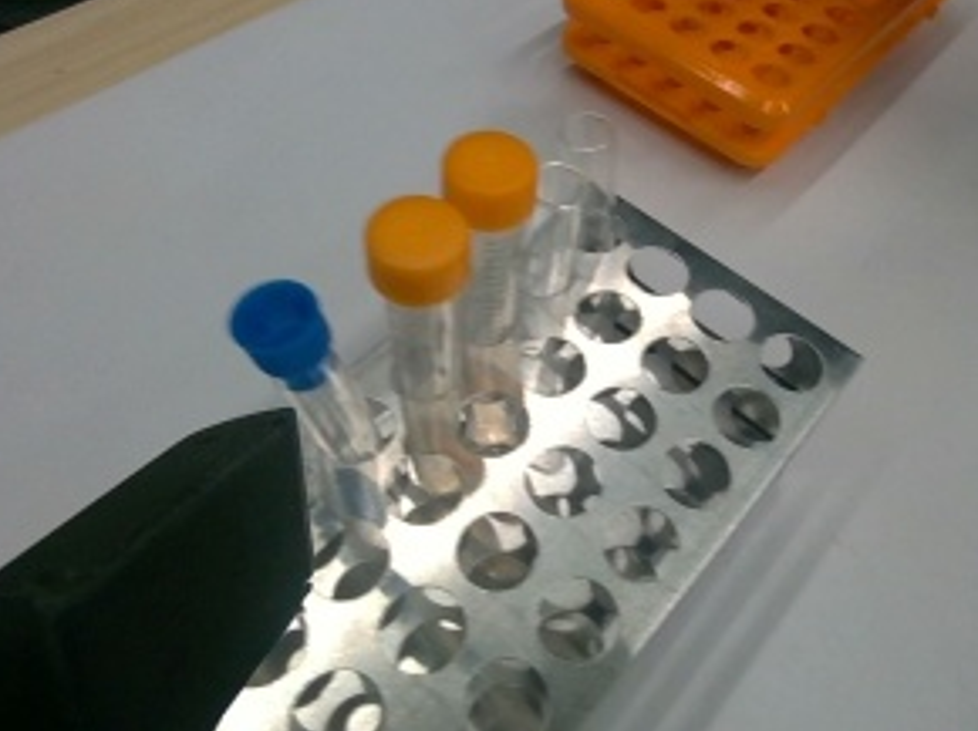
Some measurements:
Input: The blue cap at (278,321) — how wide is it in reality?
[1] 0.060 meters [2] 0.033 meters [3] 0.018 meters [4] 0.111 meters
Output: [3]
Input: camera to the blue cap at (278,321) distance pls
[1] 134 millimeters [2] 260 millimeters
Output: [1]
